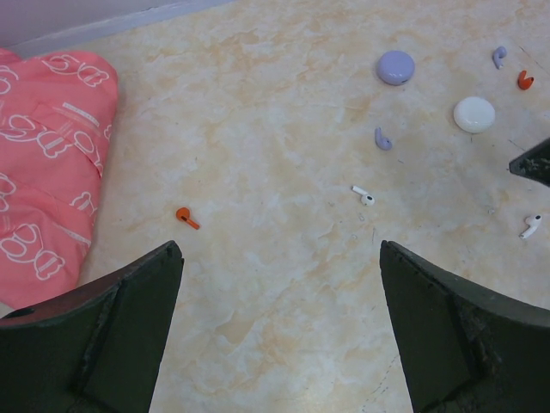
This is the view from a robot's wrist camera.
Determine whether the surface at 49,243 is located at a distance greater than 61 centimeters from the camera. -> no
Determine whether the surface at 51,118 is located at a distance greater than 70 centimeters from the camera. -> no
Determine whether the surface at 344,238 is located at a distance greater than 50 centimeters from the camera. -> no
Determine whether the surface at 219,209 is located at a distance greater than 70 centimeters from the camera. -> no
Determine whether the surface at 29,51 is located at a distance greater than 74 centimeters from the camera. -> no
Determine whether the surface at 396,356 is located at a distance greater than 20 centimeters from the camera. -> yes
